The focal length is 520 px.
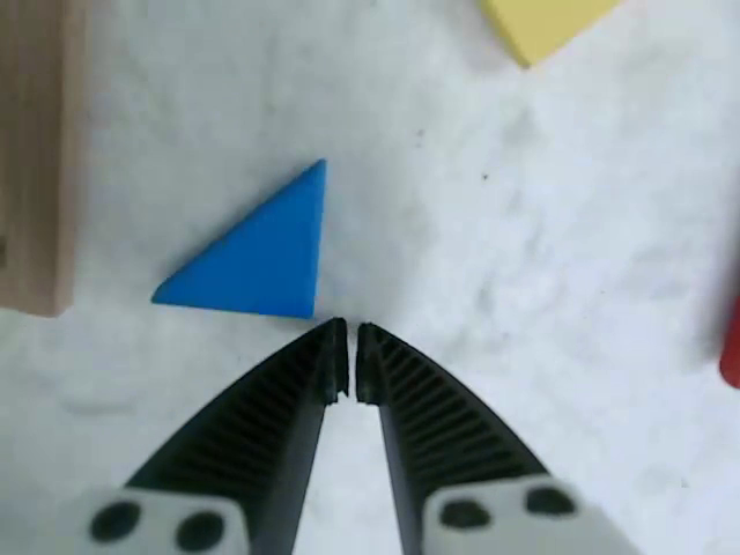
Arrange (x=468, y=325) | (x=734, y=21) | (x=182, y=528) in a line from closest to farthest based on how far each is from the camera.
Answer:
(x=182, y=528), (x=734, y=21), (x=468, y=325)

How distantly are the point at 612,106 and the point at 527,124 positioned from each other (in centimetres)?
1.6

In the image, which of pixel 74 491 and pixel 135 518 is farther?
pixel 74 491

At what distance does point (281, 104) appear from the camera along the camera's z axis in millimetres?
106

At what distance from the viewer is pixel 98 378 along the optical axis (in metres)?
0.136

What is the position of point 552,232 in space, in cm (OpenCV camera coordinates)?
(4.1, -0.8, 11.5)

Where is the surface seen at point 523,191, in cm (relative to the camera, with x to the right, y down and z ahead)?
(3.4, -1.7, 11.1)

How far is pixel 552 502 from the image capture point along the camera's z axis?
7.5 cm

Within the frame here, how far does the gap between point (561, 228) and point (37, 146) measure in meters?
0.110

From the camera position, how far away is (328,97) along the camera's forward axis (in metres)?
0.105

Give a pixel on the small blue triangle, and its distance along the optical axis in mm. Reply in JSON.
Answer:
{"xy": [254, 259], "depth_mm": 117}

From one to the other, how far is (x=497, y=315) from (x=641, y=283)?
3.2 cm

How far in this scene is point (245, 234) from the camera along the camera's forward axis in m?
0.114

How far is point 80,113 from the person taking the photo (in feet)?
0.350

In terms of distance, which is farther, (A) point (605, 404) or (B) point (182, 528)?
(A) point (605, 404)

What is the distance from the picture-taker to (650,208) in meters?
0.112

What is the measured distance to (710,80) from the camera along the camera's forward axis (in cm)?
10.2

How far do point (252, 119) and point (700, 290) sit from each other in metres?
0.106
